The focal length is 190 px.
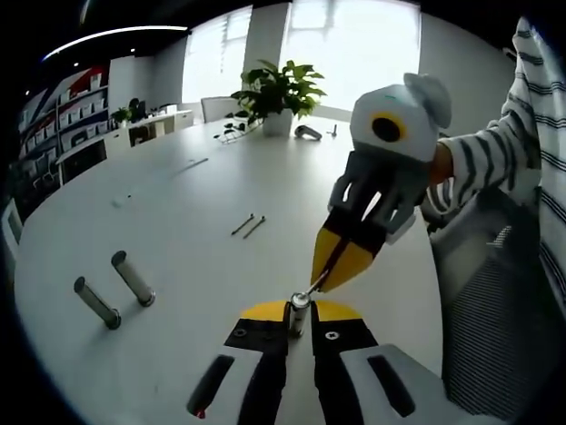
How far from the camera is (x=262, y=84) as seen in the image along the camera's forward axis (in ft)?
2.246

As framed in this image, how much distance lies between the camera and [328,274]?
14.1cm

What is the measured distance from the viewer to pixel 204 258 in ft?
0.721

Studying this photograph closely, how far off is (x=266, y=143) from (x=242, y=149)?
0.115 meters

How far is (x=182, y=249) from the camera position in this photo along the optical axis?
0.227 meters

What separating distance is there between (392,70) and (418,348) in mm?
2571

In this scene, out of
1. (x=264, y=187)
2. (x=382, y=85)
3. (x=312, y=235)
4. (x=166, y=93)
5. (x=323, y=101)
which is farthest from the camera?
(x=166, y=93)

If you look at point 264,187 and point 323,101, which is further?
point 323,101

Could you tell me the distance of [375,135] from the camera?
128mm

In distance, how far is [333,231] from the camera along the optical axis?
15.0cm

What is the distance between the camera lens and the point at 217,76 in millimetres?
2635

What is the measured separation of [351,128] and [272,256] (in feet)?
0.554

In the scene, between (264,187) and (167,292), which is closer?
(167,292)

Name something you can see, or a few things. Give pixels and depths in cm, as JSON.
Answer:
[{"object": "potted plant", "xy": [276, 103], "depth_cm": 67.9}]

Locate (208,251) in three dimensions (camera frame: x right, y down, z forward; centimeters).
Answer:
(-9.6, 4.9, 23.0)

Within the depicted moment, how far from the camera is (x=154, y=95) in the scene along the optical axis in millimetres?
3459

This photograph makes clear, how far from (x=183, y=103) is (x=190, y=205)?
4.223 m

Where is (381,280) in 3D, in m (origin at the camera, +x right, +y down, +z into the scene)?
(0.120, 0.084, 0.205)
